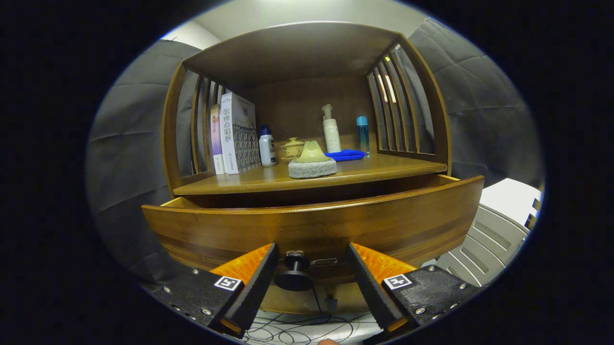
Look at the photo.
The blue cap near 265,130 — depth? About 41.5cm.
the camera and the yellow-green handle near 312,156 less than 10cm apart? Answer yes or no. No.
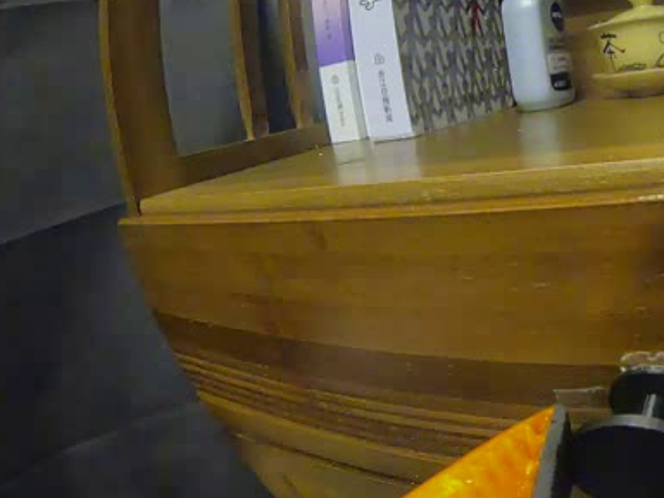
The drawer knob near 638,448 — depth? About 11.7cm.
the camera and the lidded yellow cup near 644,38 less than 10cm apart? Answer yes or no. No.
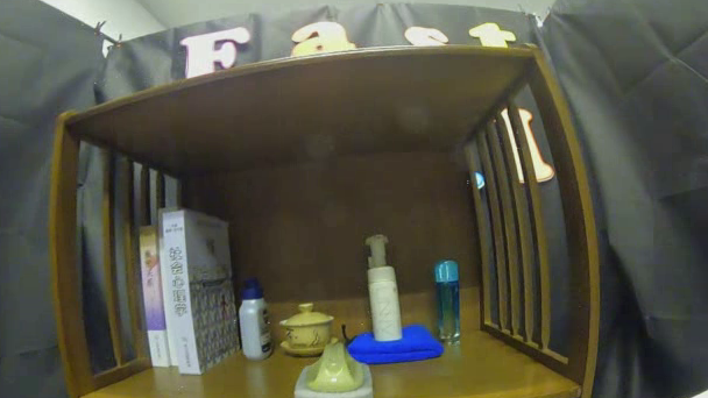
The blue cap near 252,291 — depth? About 51.8cm.
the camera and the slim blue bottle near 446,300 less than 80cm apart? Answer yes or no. Yes.
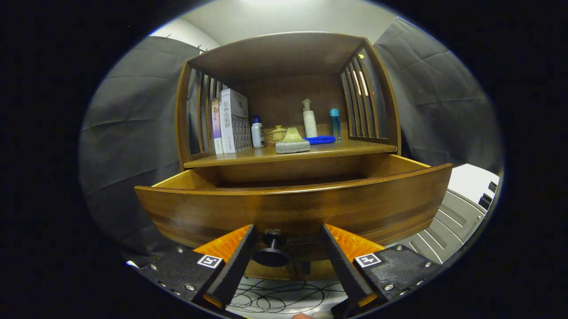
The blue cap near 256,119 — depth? About 48.9cm.
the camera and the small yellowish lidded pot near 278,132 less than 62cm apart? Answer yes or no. Yes.
